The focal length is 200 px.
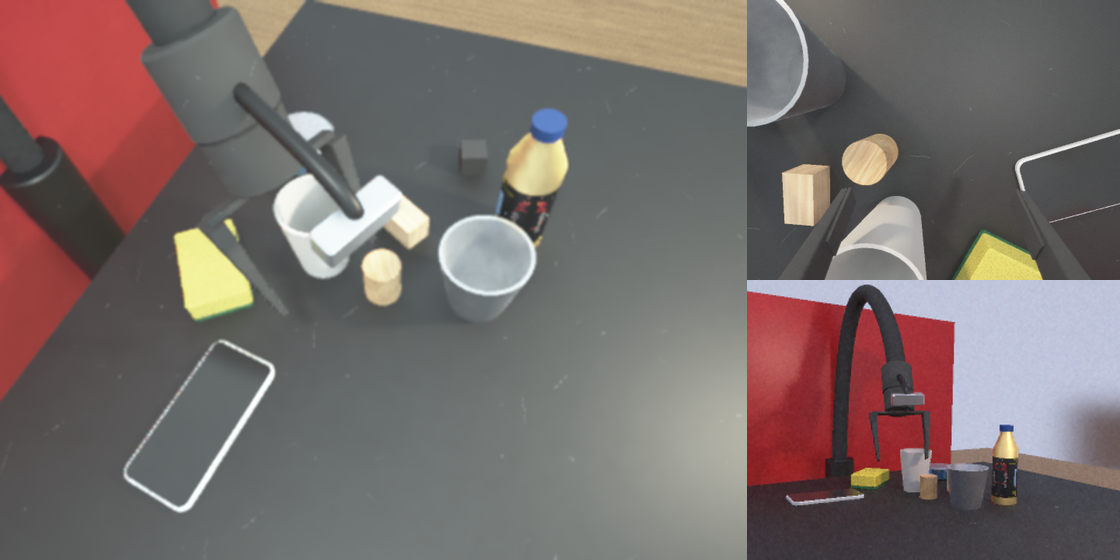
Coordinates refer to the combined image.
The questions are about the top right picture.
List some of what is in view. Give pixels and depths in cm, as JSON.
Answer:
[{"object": "cylinder", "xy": [870, 159], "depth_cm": 16.3}, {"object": "phone", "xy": [1101, 170], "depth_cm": 20.6}, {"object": "block", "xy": [806, 194], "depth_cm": 18.8}, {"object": "cup", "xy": [888, 236], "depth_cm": 13.5}]

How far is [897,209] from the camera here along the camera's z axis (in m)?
0.18

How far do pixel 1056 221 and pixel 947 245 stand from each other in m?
0.12

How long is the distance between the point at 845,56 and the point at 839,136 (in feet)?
0.27

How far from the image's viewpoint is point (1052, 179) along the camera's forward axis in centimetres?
20.8

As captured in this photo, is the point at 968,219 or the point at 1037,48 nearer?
the point at 1037,48

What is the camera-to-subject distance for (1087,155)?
8.03 inches

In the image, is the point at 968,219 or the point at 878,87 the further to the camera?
the point at 968,219

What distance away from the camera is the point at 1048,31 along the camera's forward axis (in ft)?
0.64

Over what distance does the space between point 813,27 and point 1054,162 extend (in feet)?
0.92

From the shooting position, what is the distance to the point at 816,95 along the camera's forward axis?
0.15 metres

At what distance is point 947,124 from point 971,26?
0.321 feet

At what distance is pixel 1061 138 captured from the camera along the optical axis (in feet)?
0.69

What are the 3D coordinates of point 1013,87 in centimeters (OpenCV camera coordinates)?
(7.9, -5.3, 20.3)

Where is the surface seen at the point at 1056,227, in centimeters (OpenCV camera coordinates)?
(13.5, 9.6, 22.4)

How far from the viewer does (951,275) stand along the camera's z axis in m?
0.23

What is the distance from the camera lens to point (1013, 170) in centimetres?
21.5
